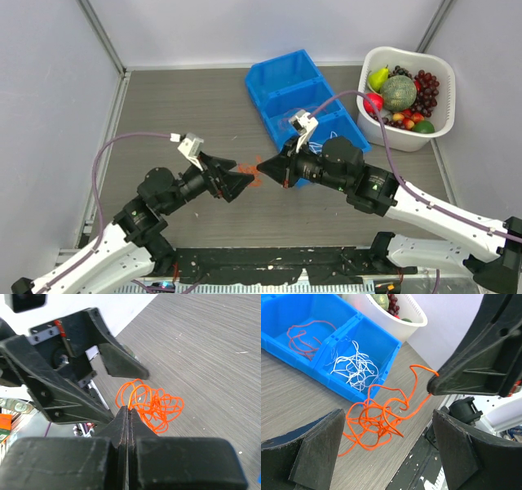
Query: Would the blue bin at pixel <385, 355> be more than 800 millimeters from the camera in this shot? (Y/N)
Result: N
Query: What depth would a depth sensor at the camera report for the surface at <438, 429>? Measure in mm.
Result: It's about 129 millimeters away.
Query: What is the depth value of the surface at <487, 415>? Measure in mm.
Result: About 774 millimeters from the camera.
Query: Between the surface at <292, 417> and the surface at <491, 421>, what's closest to the camera?
Result: That's the surface at <292, 417>.
Query: Depth estimate for the surface at <407, 323>, please. Measure in mm.
Result: Roughly 552 millimeters from the viewpoint.
Query: For this image, determine the depth of the surface at <317, 354>. Measure in mm.
Result: Its depth is about 350 millimeters.
Query: how far away is the surface at <339, 458> from the camera in this shot
Measure in mm.
Result: 342 millimeters from the camera.
Query: In three-dimensional space, how far apart are the surface at <487, 415> and the blue bin at pixel <385, 355>? Measure in mm.
Result: Somewhere around 586 millimeters.
